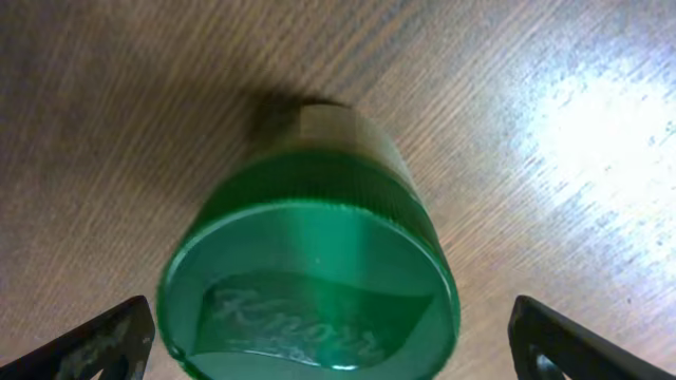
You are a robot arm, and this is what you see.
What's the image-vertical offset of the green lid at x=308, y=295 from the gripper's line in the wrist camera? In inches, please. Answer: up by 0.9
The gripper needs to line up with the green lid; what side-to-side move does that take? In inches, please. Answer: left by 0.2
